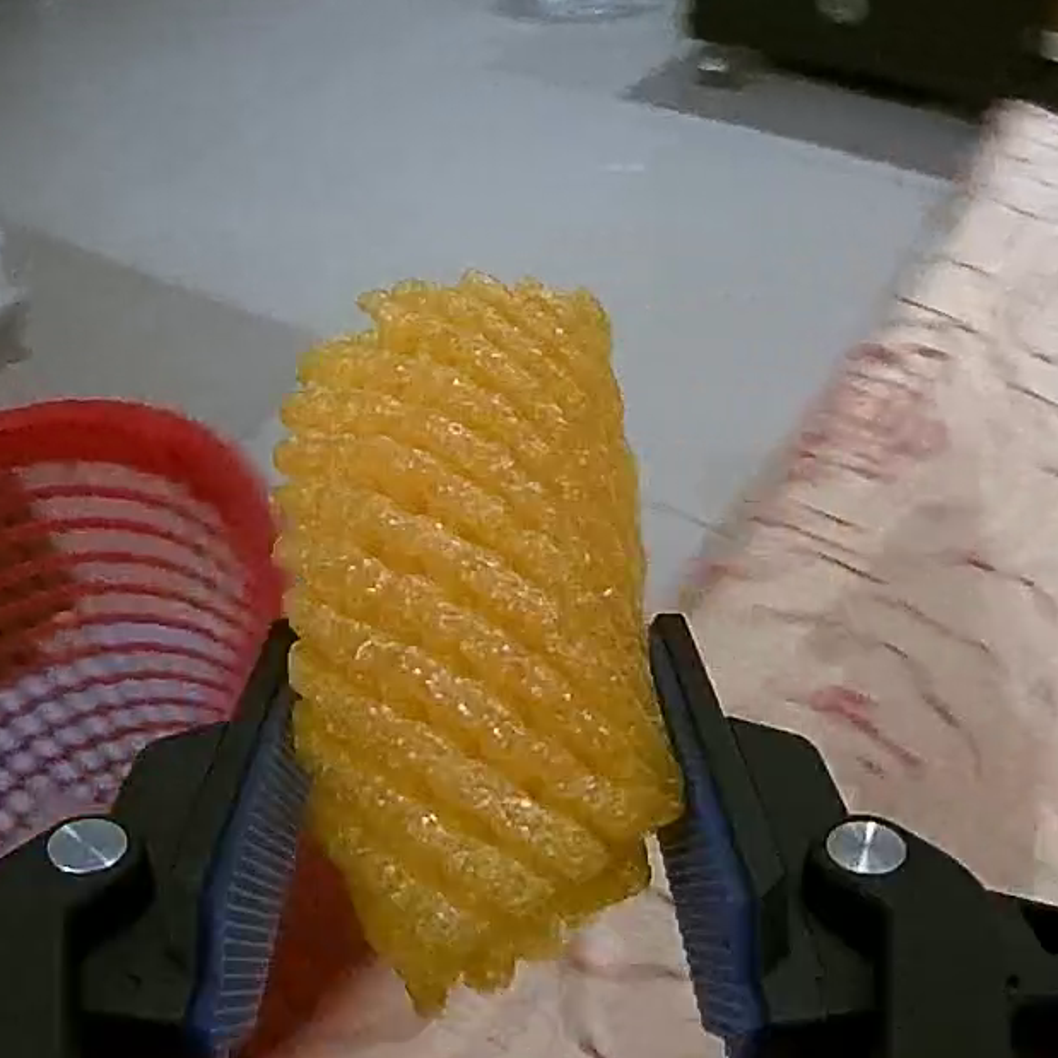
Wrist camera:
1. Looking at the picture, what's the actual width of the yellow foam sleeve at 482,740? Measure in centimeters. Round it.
4 centimeters
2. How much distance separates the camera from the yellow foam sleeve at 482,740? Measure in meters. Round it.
0.10 meters
